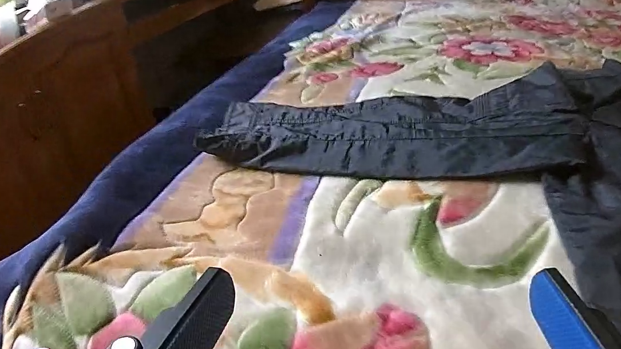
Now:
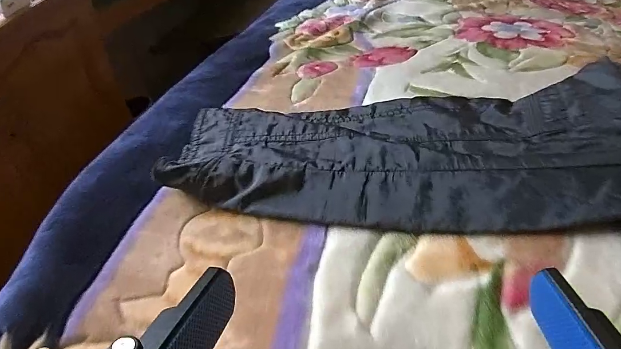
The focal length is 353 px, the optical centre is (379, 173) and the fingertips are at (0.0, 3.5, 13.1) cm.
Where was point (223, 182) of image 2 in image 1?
[249, 146]
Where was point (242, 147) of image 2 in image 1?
[262, 126]
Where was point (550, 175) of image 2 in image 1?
[484, 142]
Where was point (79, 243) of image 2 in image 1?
[131, 187]
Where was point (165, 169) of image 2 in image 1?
[205, 137]
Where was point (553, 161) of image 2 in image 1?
[488, 133]
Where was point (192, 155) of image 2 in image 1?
[225, 131]
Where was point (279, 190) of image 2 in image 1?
[287, 152]
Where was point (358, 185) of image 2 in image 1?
[344, 149]
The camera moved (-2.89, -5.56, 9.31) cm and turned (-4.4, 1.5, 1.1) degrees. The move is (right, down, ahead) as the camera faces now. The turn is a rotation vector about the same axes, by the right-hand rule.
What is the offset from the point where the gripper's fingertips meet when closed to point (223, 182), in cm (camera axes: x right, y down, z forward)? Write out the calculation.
Same point in image 1: (249, 146)
Lens distortion: small
Without the rotation = (249, 146) rotated by (4.4, -1.5, -1.1) degrees = (236, 121)
Shift in y = 121 − 182 = -61 px
Pixels from centre = 121 − 173 = -52 px
Depth = (focal length × move down − pixels from centre × move ahead) ÷ shift = (353 × (-5.56) − (-52) × 9.31) ÷ (-61) = (-1962.68 − (-484.12)) ÷ (-61) = -1478.56 ÷ (-61) = 24.2 cm
Right of the camera ≈ -11.5 cm
Down from the camera ≈ 0.6 cm
From the fingertips = (right, down, depth) − fingertips = (-11.5, 0.6, 24.2) − (0.0, 3.5, 13.1) = (-11.5, -2.9, 11.1) cm
Between the fingers? no
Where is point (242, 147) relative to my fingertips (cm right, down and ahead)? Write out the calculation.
Same point in image 1: (262, 126)
Lens distortion: small
Without the rotation = (262, 126) rotated by (4.4, -1.5, -1.1) degrees = (249, 100)
Shift in y = 100 − 147 = -47 px
Pixels from centre = 100 − 173 = -73 px
Depth = (focal length × move down − pixels from centre × move ahead) ÷ shift = (353 × (-5.56) − (-73) × 9.31) ÷ (-47) = (-1962.68 − (-679.63)) ÷ (-47) = -1283.05 ÷ (-47) = 27.3 cm
Right of the camera ≈ -11.2 cm
Down from the camera ≈ -2.1 cm
From the fingertips = (right, down, depth) − fingertips = (-11.2, -2.1, 27.3) − (0.0, 3.5, 13.1) = (-11.2, -5.6, 14.2) cm
Between the fingers? no
